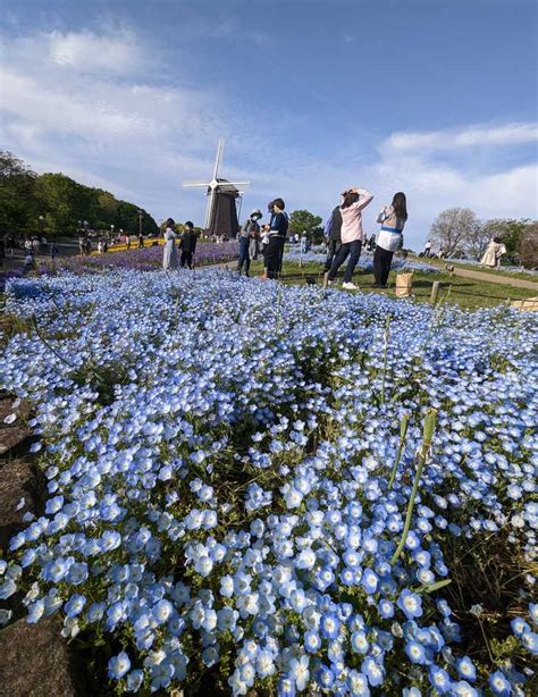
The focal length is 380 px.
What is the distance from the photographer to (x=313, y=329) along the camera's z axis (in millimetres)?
4102

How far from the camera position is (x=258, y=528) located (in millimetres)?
1811

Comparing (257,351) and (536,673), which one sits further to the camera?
(257,351)

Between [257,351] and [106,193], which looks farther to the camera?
[106,193]

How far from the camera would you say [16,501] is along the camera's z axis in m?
2.07

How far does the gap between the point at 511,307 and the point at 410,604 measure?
6.10m

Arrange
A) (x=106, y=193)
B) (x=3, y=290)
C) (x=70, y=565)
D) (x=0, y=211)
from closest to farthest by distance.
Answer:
(x=70, y=565)
(x=3, y=290)
(x=0, y=211)
(x=106, y=193)

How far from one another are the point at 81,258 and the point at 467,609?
1878 centimetres

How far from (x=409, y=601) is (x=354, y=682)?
33cm

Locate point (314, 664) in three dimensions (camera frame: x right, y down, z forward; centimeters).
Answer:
(16, 108, 131)

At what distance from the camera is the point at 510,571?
1.97m

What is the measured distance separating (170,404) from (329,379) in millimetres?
1724

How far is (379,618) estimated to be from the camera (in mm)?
1464

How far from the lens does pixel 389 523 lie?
65.8 inches

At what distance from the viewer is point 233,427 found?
2.81m

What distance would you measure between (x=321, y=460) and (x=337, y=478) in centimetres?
14

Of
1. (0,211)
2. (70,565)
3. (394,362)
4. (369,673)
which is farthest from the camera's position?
(0,211)

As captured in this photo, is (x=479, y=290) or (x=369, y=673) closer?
(x=369, y=673)

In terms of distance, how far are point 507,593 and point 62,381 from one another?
3.32 meters

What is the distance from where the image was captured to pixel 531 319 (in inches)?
210

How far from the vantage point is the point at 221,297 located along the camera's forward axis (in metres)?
6.22

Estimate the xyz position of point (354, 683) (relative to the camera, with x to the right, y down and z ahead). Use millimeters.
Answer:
(276, 1081, 1227)

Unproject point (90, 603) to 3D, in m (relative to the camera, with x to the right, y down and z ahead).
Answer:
(-0.72, 1.03, 1.53)
